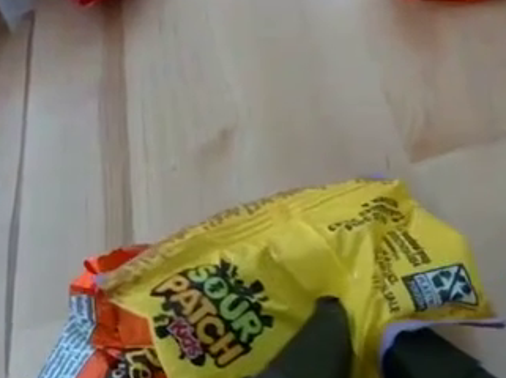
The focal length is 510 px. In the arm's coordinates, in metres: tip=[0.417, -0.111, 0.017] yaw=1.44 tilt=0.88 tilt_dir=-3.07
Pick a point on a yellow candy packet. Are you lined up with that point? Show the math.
Yellow candy packet: at (297, 279)
Spot straight below the gripper: (359, 322)
Offset right in the image ≈ -0.010 m
Offset up in the image ≈ 0.006 m
Image right, in the arm's axes = (cos(yaw), sin(yaw)) = (cos(1.44), sin(1.44)) = (0.130, 0.991)
Image up, in the arm's axes = (-sin(yaw), cos(yaw)) = (-0.991, 0.130)
Move = offset right × image right + offset up × image up = -0.010 × (0.130, 0.991) + 0.006 × (-0.991, 0.130) = (-0.007, -0.009) m
New position = tip + move = (0.417, -0.111) + (-0.007, -0.009) = (0.410, -0.120) m
Distance to move = √((-0.007)² + (-0.009)²) = 0.011 m
Lined up (within 0.02 m)? 0.011 < 0.02, so yes
